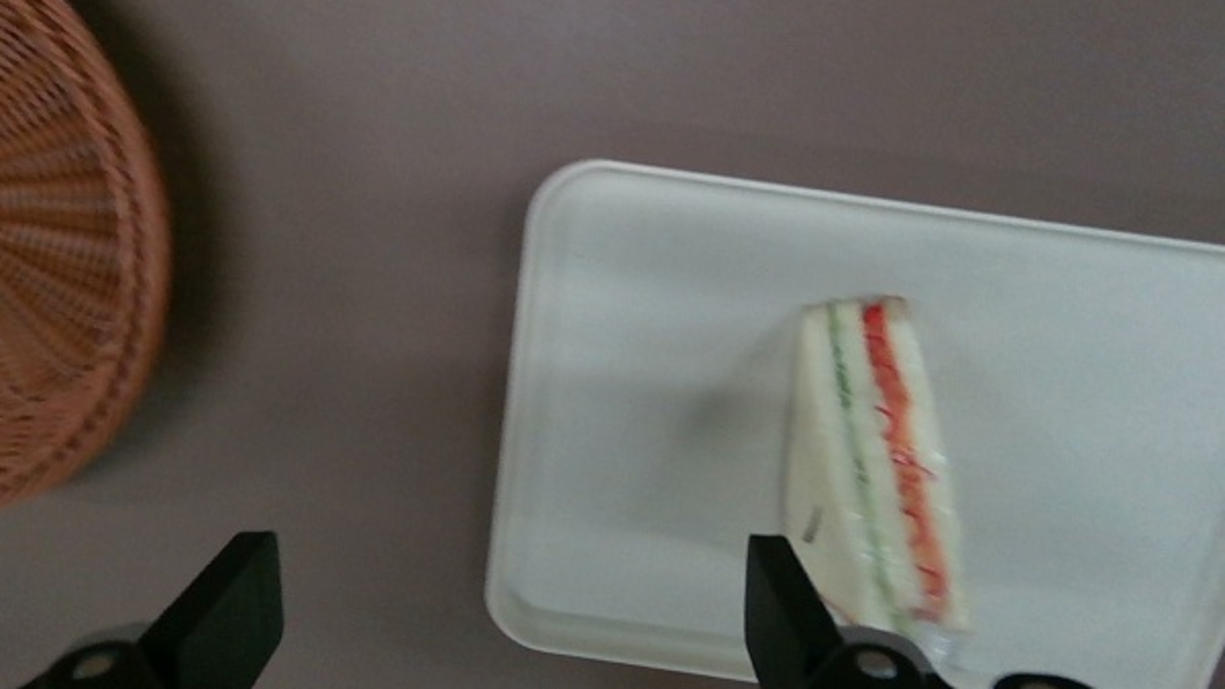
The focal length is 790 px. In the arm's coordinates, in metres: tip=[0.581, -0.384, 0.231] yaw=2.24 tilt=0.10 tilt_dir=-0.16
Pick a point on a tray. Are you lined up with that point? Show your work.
Tray: at (655, 402)
Where the gripper would land: (583, 291)
Error right in the image ~ 0.036 m
Error up in the image ~ -0.058 m
Image right, in the arm's axes = (cos(yaw), sin(yaw)) = (cos(2.24), sin(2.24)) = (-0.620, 0.784)
Image up, in the arm's axes = (-sin(yaw), cos(yaw)) = (-0.784, -0.620)
Move = error right * image right + error up * image up = 0.036 * (-0.620, 0.784) + (-0.058) * (-0.784, -0.620) = (0.023, 0.064) m
New position = tip + move = (0.581, -0.384) + (0.023, 0.064) = (0.604, -0.320) m
Length of the move = sqrt(0.023**2 + 0.064**2) = 0.068 m
Lined up (within 0.02 m)? 0.068 >= 0.02, so no
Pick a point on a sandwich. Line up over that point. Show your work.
Sandwich: at (879, 463)
Where the gripper would land: (583, 291)
Error right in the image ~ 0.128 m
Error up in the image ~ -0.059 m
Image right, in the arm's axes = (cos(yaw), sin(yaw)) = (cos(2.24), sin(2.24)) = (-0.620, 0.784)
Image up, in the arm's axes = (-sin(yaw), cos(yaw)) = (-0.784, -0.620)
Move = error right * image right + error up * image up = 0.128 * (-0.620, 0.784) + (-0.059) * (-0.784, -0.620) = (-0.033, 0.137) m
New position = tip + move = (0.581, -0.384) + (-0.033, 0.137) = (0.548, -0.247) m
Length of the move = sqrt((-0.033)**2 + 0.137**2) = 0.141 m
Lined up to begin with (within 0.02 m)? 0.141 >= 0.02, so no
